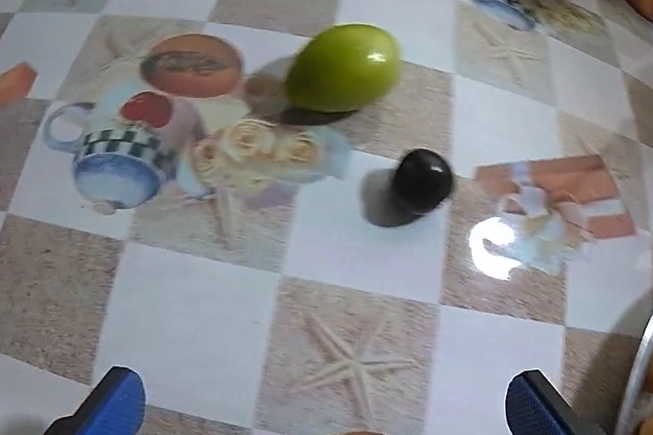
Which is wider when you consider the real objects, the dark round fruit at pixel (423, 184) or the green fruit at pixel (343, 68)?
=> the green fruit
The green fruit at pixel (343, 68) remains still. In the picture, must the dark round fruit at pixel (423, 184) travel down or up to get to it?
=> up
